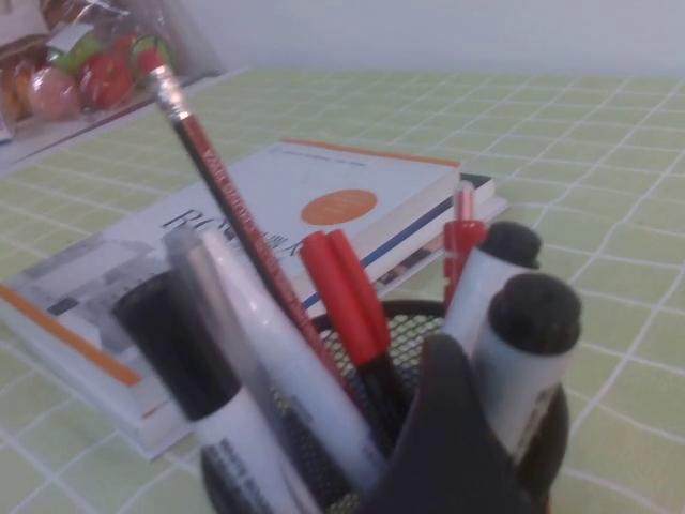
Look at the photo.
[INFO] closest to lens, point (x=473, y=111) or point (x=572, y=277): Point (x=572, y=277).
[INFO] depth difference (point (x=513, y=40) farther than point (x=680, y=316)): 387 mm.
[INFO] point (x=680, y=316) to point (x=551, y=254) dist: 86 mm.
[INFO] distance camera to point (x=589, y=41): 652 mm.
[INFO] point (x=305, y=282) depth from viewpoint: 358 mm.
